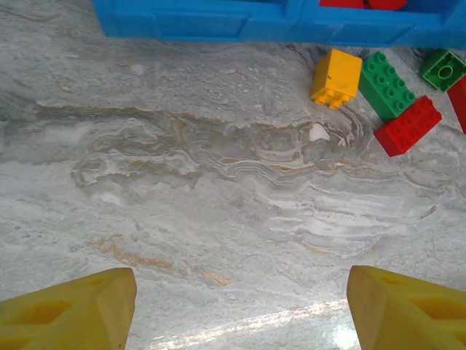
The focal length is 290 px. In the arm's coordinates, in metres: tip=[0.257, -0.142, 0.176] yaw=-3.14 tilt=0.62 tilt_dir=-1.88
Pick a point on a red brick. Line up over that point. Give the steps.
Red brick: pixel (408, 125)
Where the gripper would land: (200, 240)
Error right in the picture ≈ 0.202 m
Error up in the picture ≈ 0.110 m
Picture right, in the arm's axes = (cos(yaw), sin(yaw)) = (cos(-3.14), sin(-3.14)) = (-1.000, -0.002)
Picture up, in the arm's axes = (-sin(yaw), cos(yaw)) = (0.002, -1.000)
Move = error right × picture right + error up × picture up = 0.202 × (-1.000, -0.002) + 0.110 × (0.002, -1.000) = (-0.202, -0.110) m
Goal = tip + move = (0.257, -0.142) + (-0.202, -0.110) = (0.055, -0.252) m
Length of the move = √((-0.202)² + (-0.110)²) = 0.230 m
Lined up before moving (within 0.02 m)? 0.230 ≥ 0.02, so no
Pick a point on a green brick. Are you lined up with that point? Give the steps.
Green brick: pixel (386, 84)
Where the gripper would land: (200, 240)
Error right in the picture ≈ 0.179 m
Error up in the picture ≈ 0.151 m
Picture right, in the arm's axes = (cos(yaw), sin(yaw)) = (cos(-3.14), sin(-3.14)) = (-1.000, -0.002)
Picture up, in the arm's axes = (-sin(yaw), cos(yaw)) = (0.002, -1.000)
Move = error right × picture right + error up × picture up = 0.179 × (-1.000, -0.002) + 0.151 × (0.002, -1.000) = (-0.179, -0.151) m
Goal = tip + move = (0.257, -0.142) + (-0.179, -0.151) = (0.078, -0.293) m
Length of the move = √((-0.179)² + (-0.151)²) = 0.234 m
Lined up (within 0.02 m)? 0.234 ≥ 0.02, so no
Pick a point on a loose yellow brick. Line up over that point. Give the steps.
Loose yellow brick: pixel (336, 77)
Where the gripper would land: (200, 240)
Error right in the picture ≈ 0.117 m
Error up in the picture ≈ 0.145 m
Picture right, in the arm's axes = (cos(yaw), sin(yaw)) = (cos(-3.14), sin(-3.14)) = (-1.000, -0.002)
Picture up, in the arm's axes = (-sin(yaw), cos(yaw)) = (0.002, -1.000)
Move = error right × picture right + error up × picture up = 0.117 × (-1.000, -0.002) + 0.145 × (0.002, -1.000) = (-0.117, -0.145) m
Goal = tip + move = (0.257, -0.142) + (-0.117, -0.145) = (0.140, -0.287) m
Length of the move = √((-0.117)² + (-0.145)²) = 0.186 m
Lined up before moving (within 0.02 m)? 0.186 ≥ 0.02, so no
